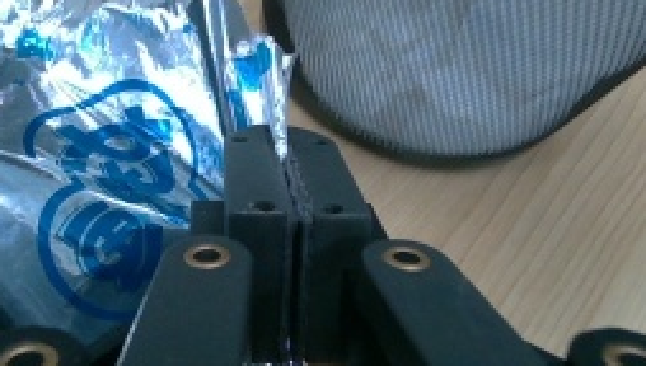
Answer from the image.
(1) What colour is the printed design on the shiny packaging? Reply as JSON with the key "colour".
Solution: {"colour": "blue"}
(2) From the camera's point of view, which is nearer: the wrapper at (x=16, y=171) or the point at (x=484, y=321)? Use a full sentence.
Solution: Of the wrapper at (x=16, y=171) and the point at (x=484, y=321), the one in front from the camera's view is the point at (x=484, y=321).
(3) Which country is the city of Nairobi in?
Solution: Kenya
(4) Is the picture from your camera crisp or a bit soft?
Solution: A bit soft and blurry
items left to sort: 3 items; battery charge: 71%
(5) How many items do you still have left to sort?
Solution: I have 3 items left to sort.
(6) camera to the spot at (x=515, y=3) distance pls
(in inches) Use a full sentence.
Solution: In camera coordinates, the spot at (x=515, y=3) has a depth of 8.4 inches.
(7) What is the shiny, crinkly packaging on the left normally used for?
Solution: Wrapping or packaging a product
(8) What is the distance between the camera and the point at (x=420, y=171) (inches)? Use a full sentence.
Solution: The estimated depth of the point at (x=420, y=171) from the camera is 12.0 inches.
